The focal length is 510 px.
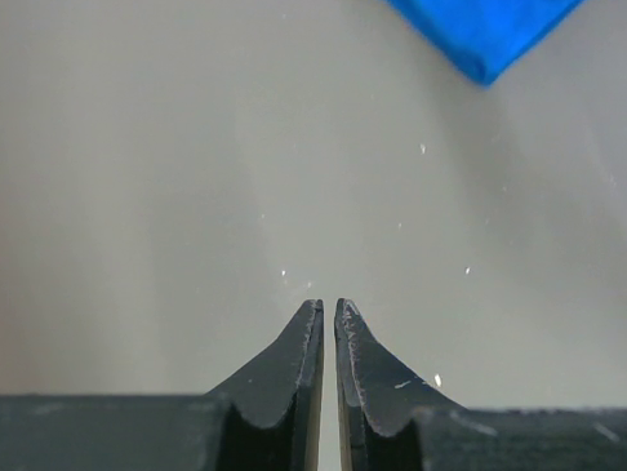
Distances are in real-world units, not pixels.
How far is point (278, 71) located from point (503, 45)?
0.19m

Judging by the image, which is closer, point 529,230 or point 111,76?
point 111,76

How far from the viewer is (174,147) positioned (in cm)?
38.0

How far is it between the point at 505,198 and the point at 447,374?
156mm

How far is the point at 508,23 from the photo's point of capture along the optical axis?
0.42 m

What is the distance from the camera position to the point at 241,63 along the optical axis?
403 mm

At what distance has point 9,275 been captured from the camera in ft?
1.12

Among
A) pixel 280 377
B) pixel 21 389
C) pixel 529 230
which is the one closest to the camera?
pixel 280 377

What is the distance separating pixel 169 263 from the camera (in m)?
0.36

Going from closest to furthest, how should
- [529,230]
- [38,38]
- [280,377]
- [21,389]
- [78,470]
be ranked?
1. [78,470]
2. [280,377]
3. [21,389]
4. [38,38]
5. [529,230]

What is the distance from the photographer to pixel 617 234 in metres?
0.44

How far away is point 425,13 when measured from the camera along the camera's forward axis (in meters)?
0.42

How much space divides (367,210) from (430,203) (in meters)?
0.06

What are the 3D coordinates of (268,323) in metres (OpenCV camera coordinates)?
(-0.032, 0.064, 0.366)

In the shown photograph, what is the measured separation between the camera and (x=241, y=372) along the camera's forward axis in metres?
0.09

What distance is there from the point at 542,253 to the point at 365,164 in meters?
0.17

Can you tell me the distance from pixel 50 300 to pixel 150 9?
0.23 metres

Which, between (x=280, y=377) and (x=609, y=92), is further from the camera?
(x=609, y=92)

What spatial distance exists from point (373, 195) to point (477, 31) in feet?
0.55

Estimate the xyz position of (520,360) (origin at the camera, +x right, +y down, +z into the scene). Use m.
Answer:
(0.166, 0.100, 0.396)

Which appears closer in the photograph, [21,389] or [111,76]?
[21,389]

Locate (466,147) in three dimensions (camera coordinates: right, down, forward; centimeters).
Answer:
(13.0, -7.4, 42.5)

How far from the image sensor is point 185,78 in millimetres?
393
